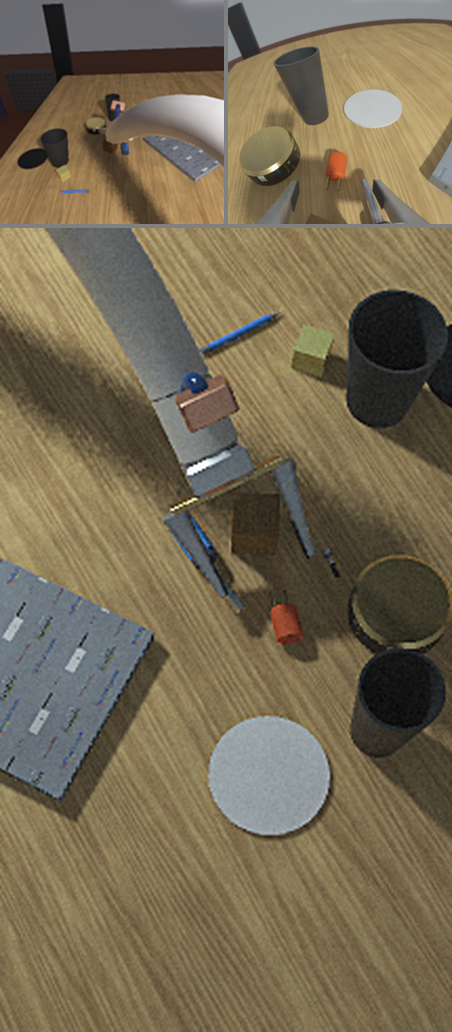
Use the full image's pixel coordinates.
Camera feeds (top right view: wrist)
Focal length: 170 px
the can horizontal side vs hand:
Left
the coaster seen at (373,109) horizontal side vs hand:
Right
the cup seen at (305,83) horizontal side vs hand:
Left
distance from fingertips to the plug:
3.2 centimeters
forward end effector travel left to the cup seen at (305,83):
7.6 centimeters
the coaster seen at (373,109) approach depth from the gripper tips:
12.4 centimeters
